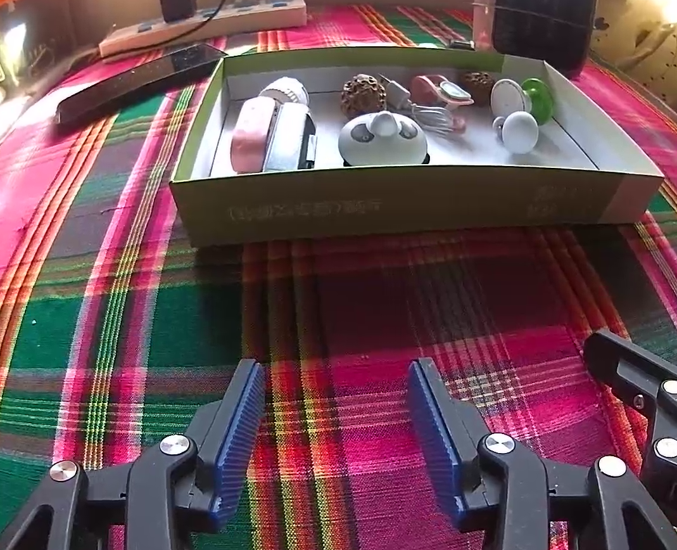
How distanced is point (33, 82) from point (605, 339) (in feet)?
2.081

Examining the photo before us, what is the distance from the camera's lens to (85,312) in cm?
14.3

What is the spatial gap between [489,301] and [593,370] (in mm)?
51

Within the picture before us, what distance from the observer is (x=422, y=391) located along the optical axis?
0.097m

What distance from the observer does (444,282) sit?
0.153 meters

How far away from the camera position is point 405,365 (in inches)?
5.13

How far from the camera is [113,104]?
0.255 meters

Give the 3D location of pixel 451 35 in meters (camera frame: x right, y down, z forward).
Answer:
(0.131, -0.276, 0.377)

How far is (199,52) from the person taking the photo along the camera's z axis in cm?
30.3

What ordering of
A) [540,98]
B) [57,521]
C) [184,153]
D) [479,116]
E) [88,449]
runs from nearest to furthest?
[57,521], [88,449], [184,153], [540,98], [479,116]

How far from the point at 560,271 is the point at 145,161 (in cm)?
23.5

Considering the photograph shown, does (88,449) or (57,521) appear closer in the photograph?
(57,521)

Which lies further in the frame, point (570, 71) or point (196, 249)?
point (570, 71)

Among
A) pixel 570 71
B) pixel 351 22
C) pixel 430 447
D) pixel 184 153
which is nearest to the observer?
pixel 430 447

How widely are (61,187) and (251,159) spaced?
0.446 feet

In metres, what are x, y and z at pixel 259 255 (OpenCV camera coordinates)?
(-0.033, -0.008, 0.161)

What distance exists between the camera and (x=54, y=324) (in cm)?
13.8

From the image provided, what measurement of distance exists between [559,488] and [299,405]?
83 mm

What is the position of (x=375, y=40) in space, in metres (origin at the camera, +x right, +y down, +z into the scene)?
(0.038, -0.238, 0.344)

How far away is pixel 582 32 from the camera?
25.1 cm

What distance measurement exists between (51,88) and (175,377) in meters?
0.451

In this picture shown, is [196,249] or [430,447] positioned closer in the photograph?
[430,447]

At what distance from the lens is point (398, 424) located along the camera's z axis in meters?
0.117
